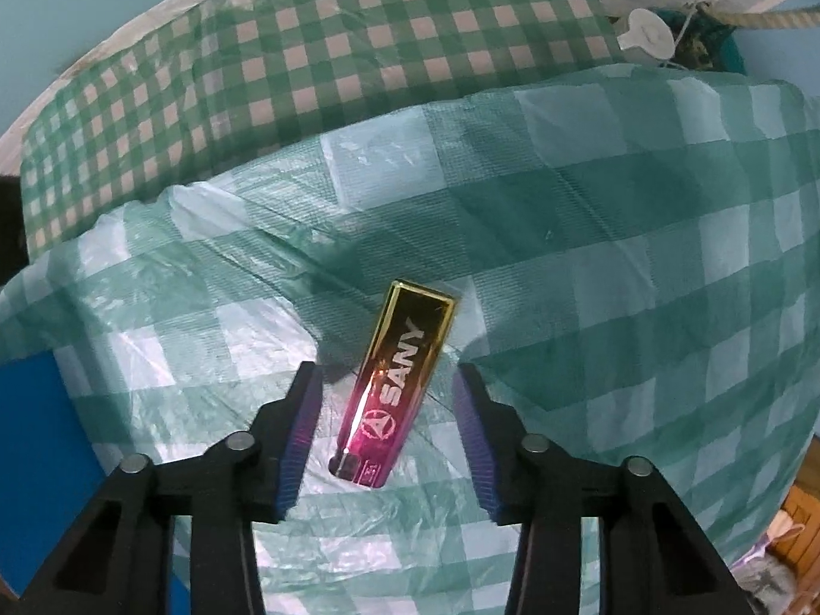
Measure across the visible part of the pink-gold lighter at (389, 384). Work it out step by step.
Physical size ≈ 2.3 cm
Opposite edges: (358, 373), (422, 396)
Size in pixels = √((422 - 358)² + (396 - 373)²) = 68 px
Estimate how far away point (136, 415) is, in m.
0.141
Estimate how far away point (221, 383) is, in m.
0.133
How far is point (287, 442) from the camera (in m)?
0.079
